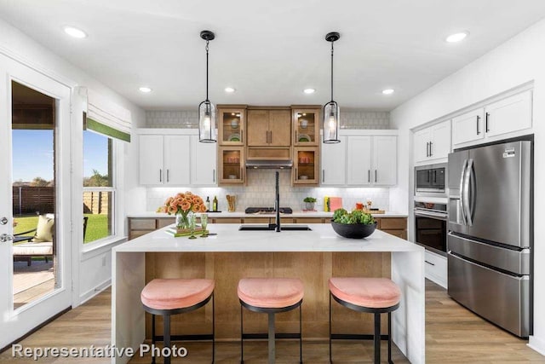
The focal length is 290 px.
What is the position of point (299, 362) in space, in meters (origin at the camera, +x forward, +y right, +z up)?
(2.10, 0.20, -1.32)

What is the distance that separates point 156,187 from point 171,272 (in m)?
2.86

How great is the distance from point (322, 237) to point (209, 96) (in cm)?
295

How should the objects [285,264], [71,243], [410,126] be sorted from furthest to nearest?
[410,126] → [71,243] → [285,264]

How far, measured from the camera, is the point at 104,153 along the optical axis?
396 centimetres

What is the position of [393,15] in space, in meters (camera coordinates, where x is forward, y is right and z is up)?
(2.24, 0.95, 1.30)

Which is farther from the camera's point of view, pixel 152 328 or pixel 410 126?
pixel 410 126

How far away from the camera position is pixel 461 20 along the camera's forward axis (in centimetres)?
230

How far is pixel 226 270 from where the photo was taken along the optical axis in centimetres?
237

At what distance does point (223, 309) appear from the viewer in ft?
7.79

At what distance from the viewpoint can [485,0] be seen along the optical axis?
205 centimetres

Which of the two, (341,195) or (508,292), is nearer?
(508,292)

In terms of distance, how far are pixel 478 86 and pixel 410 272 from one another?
85.3 inches

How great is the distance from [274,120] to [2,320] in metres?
3.90

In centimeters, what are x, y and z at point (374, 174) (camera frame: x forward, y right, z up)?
(484, 172, 13)

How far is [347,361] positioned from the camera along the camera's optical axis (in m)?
2.13

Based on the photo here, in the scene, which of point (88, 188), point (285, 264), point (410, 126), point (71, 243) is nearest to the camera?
point (285, 264)

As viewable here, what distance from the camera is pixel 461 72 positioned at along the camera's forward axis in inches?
126

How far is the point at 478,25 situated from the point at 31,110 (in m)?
3.99

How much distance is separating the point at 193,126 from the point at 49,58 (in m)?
2.38

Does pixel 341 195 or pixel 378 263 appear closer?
pixel 378 263

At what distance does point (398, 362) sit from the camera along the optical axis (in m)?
2.10

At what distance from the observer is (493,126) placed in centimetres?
282
